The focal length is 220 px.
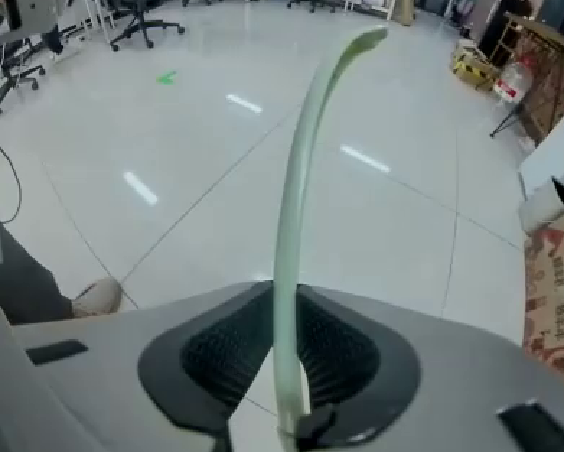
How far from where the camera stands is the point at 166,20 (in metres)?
1.630

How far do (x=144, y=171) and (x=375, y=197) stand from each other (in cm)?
81.9

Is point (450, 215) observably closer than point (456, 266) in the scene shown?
No

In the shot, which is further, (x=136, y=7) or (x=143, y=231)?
(x=136, y=7)

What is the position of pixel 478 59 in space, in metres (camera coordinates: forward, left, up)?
(1.166, -1.783, 1.364)

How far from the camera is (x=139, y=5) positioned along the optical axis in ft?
3.039

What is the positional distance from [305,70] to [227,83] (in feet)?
1.623

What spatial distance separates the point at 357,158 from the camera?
0.789 m

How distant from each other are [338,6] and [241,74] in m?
3.200

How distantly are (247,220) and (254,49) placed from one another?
133.7 cm

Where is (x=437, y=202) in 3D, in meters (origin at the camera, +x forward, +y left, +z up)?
(0.722, -0.587, 0.063)

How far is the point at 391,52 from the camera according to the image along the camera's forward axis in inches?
57.04

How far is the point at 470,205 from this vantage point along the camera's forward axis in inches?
28.72

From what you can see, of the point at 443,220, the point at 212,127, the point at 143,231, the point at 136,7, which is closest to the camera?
the point at 143,231

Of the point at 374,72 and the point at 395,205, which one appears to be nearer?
the point at 395,205

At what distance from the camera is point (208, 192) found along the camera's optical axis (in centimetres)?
67.2

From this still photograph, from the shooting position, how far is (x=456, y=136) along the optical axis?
93.4 cm

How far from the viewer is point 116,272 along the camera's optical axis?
0.542m

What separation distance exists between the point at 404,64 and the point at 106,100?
86.00 inches

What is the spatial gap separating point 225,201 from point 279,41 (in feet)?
5.024

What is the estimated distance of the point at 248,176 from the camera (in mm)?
711

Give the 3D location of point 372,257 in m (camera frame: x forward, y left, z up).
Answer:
(0.618, -0.261, -0.099)

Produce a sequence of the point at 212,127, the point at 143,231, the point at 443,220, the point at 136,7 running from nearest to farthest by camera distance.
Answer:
1. the point at 143,231
2. the point at 443,220
3. the point at 212,127
4. the point at 136,7
